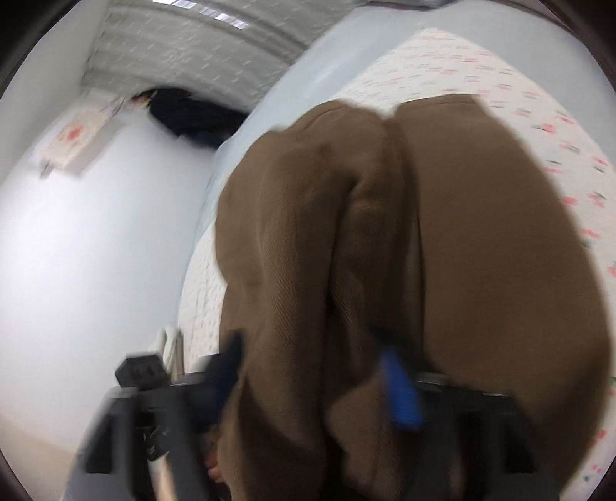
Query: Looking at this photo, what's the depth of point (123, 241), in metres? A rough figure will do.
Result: 1.4 meters.
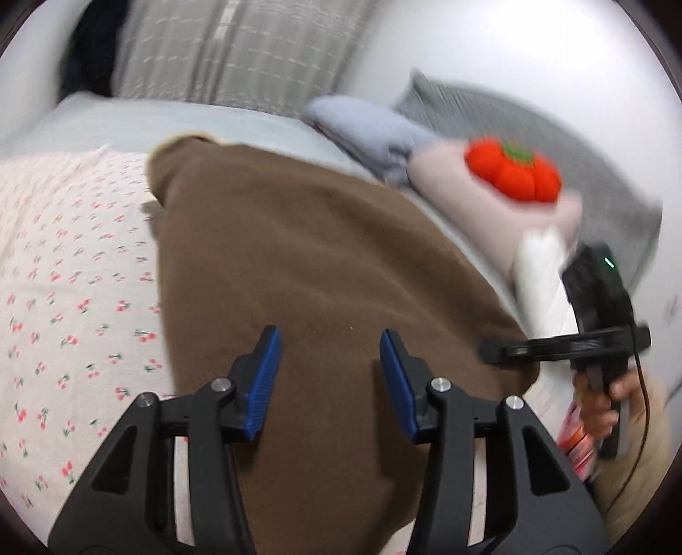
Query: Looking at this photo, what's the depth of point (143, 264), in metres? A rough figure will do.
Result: 0.2 meters.
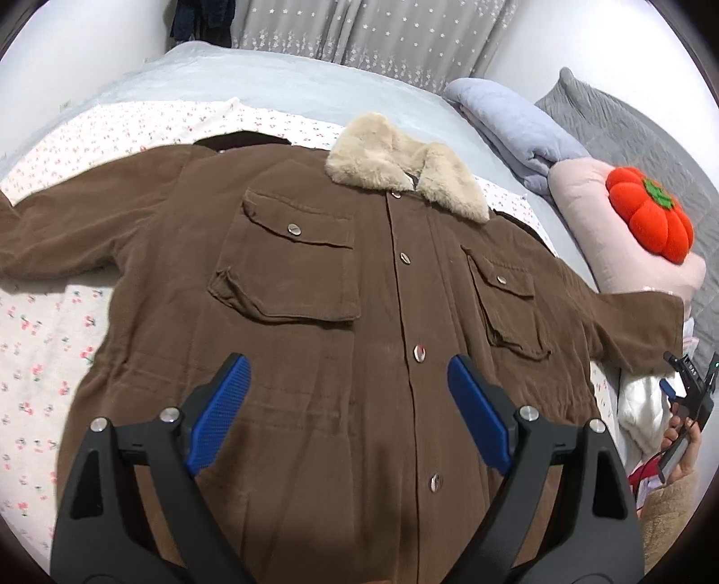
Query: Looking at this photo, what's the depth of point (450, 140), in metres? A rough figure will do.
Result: 0.7 meters.
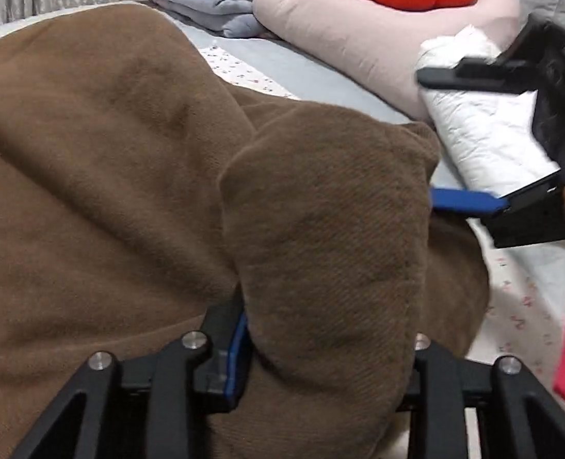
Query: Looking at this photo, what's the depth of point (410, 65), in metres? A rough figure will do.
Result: 0.5 meters.
